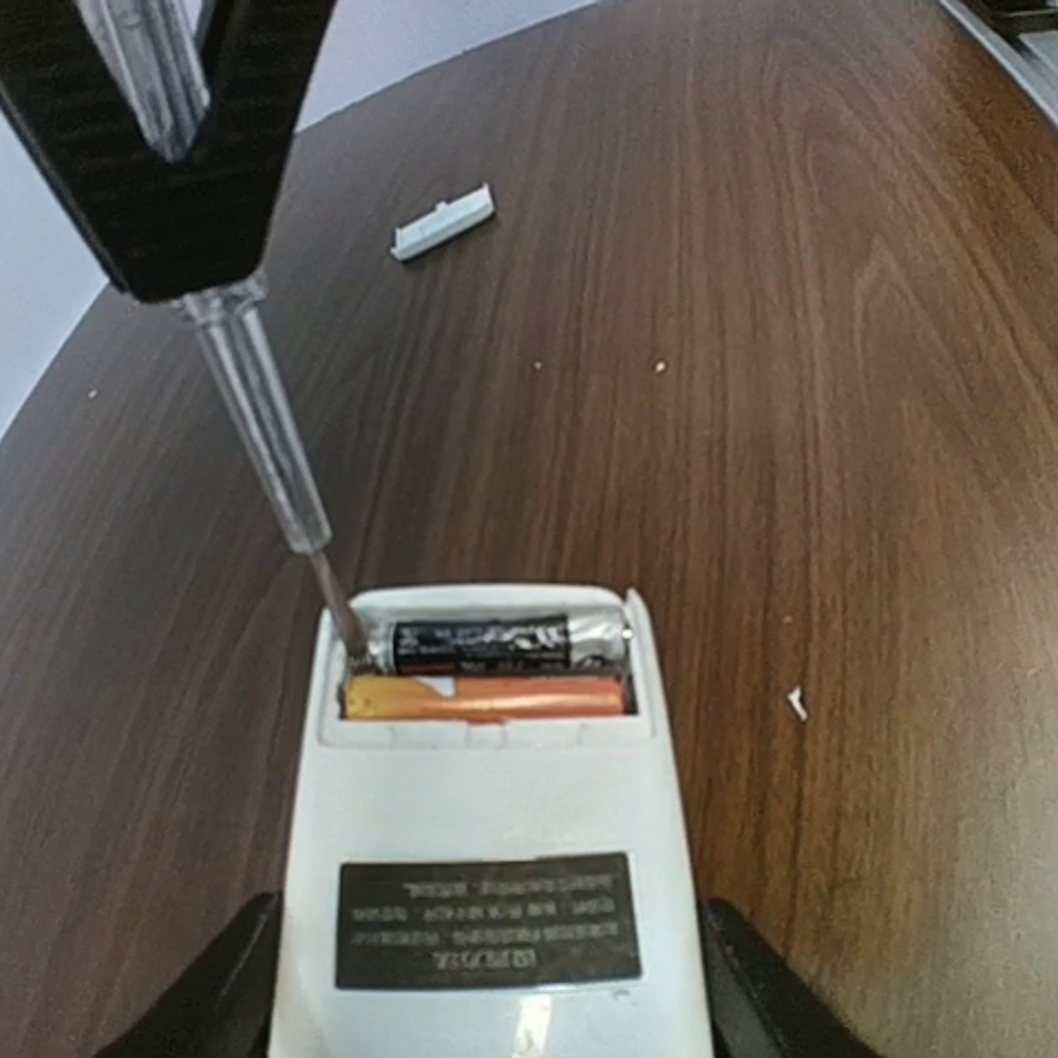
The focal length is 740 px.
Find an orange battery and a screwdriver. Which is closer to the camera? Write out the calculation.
Orange battery: at (480, 701), depth ~ 11.0 cm
Screwdriver: at (146, 45), depth ~ 5.8 cm
Depths: 5.8 < 11.0
Closer: screwdriver
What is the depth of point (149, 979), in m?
0.168
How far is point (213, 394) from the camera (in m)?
0.337
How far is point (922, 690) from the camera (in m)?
0.123
